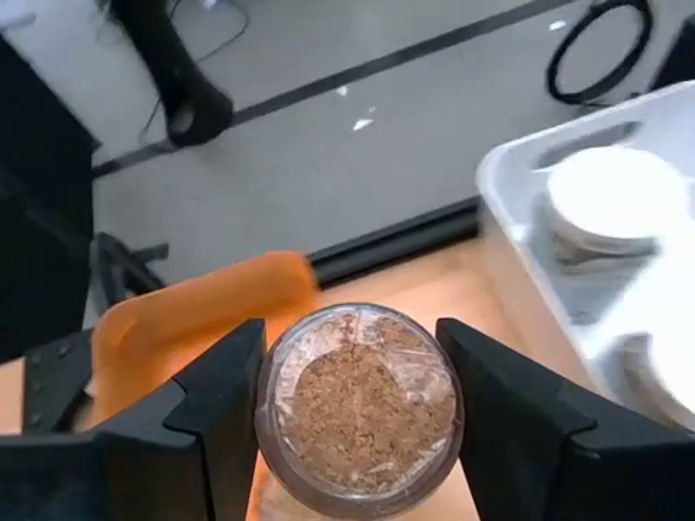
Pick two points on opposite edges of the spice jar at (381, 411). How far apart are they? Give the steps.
Actual size ≈ 3.6 cm
Opposite edges: (257, 411), (462, 411)
Size in pixels = 462 - 257 = 205 px
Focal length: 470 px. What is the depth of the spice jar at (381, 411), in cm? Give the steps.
Depth = focal length · actual size / size in pixels = 470 · 3.6 / 205 = 8.3 cm
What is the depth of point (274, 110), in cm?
160.3
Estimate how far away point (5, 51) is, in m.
1.309
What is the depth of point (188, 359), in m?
0.317
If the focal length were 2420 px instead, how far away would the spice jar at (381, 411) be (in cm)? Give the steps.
Depth = focal length · actual size / size in pixels = 2420 · 3.6 / 205 = 42.5 cm
